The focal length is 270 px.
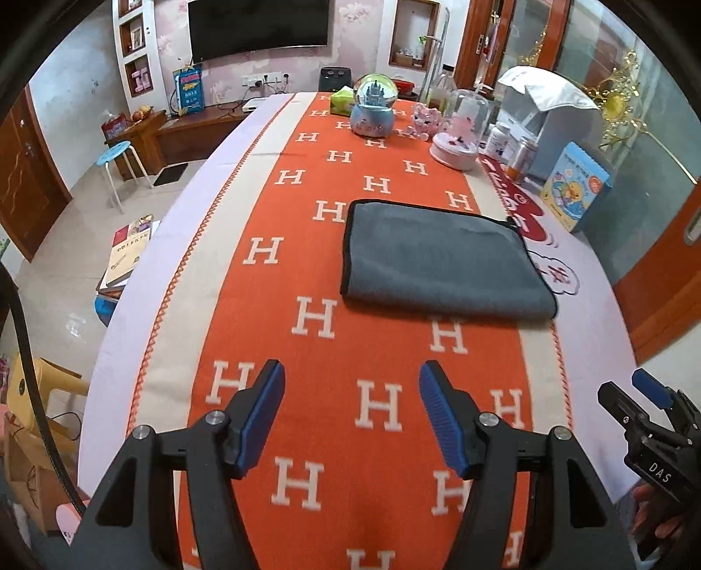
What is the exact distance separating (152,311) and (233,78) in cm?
227.9

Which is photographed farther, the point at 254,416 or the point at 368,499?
the point at 368,499

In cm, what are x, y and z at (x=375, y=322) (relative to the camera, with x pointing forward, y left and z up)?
(29.3, -2.9, -2.8)

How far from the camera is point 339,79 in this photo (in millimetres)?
1410

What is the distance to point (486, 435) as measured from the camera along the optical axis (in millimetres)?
67

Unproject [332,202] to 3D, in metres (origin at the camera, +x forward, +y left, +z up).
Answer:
(0.397, 0.025, 0.145)

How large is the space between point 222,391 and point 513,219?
0.521 m

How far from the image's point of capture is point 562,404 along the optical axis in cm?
24.5

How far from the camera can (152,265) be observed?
313 mm

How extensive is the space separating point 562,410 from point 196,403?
0.430 meters

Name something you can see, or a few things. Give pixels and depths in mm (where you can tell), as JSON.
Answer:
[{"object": "glass dome", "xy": [462, 127]}, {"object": "grey towel", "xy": [442, 259], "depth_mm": 333}, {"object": "bench", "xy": [188, 246], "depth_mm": 336}, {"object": "snow globe", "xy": [374, 105], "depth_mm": 488}]

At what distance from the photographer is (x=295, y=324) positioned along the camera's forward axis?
0.285 m

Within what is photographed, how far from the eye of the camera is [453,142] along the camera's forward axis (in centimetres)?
47.5

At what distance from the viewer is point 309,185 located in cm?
41.9

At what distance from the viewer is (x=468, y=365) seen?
0.891ft

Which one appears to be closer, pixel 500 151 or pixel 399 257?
pixel 399 257

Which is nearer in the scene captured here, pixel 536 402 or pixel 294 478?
pixel 294 478

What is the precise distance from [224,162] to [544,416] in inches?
26.83
